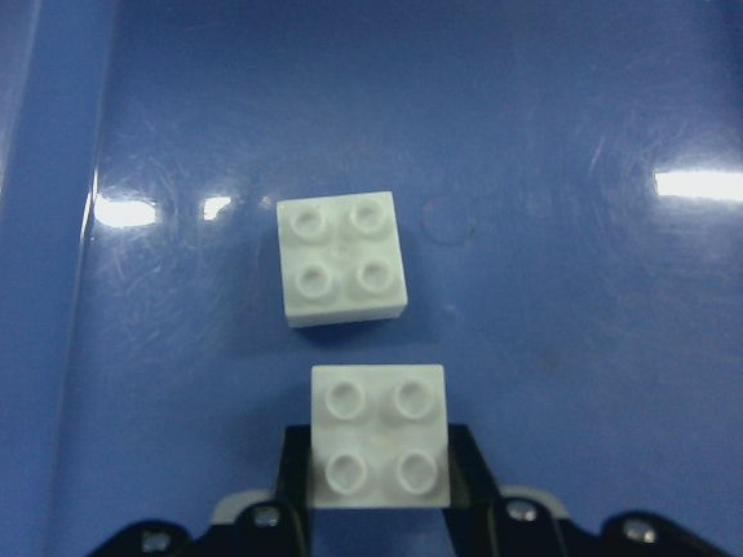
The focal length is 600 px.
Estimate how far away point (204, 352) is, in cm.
16.8
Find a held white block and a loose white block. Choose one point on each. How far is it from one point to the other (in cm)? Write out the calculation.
Held white block: pixel (379, 434), depth ≈ 13.7 cm
Loose white block: pixel (340, 259), depth ≈ 15.6 cm
Offset in the image plane ≈ 4.1 cm
Depth offset = 15.6 − 13.7 = 1.9 cm
Total distance = √(offset in the image plane² + depth offset²) = √(4.1² + 1.9²) = 4.5 cm
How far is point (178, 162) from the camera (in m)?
0.185
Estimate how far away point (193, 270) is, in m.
0.175
